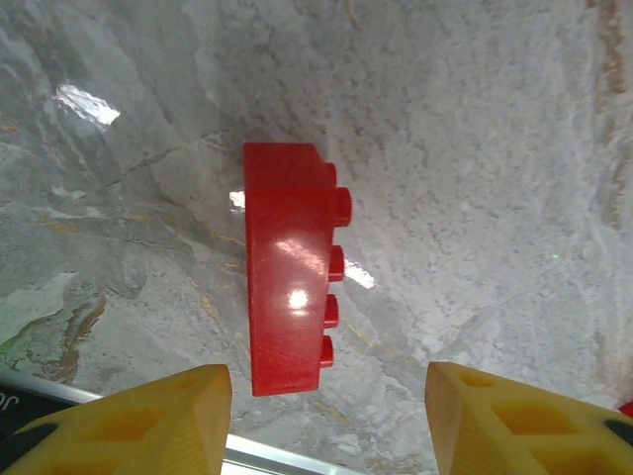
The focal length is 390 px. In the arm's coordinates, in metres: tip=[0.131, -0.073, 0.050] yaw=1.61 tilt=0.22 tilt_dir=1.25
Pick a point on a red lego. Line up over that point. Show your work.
Red lego: at (295, 203)
Spot straight below the gripper: (317, 349)
Offset right in the image ~ -0.004 m
Offset up in the image ~ 0.043 m
Image right, in the arm's axes = (cos(yaw), sin(yaw)) = (cos(1.61), sin(1.61)) = (-0.039, 0.999)
Image up, in the arm's axes = (-sin(yaw), cos(yaw)) = (-0.999, -0.039)
Move = offset right * image right + offset up * image up = -0.004 * (-0.039, 0.999) + 0.043 * (-0.999, -0.039) = (-0.043, -0.006) m
Goal = tip + move = (0.131, -0.073) + (-0.043, -0.006) = (0.088, -0.079) m
Distance to move = sqrt((-0.043)**2 + (-0.006)**2) = 0.043 m
Lined up already (within 0.02 m)? 0.043 >= 0.02, so no
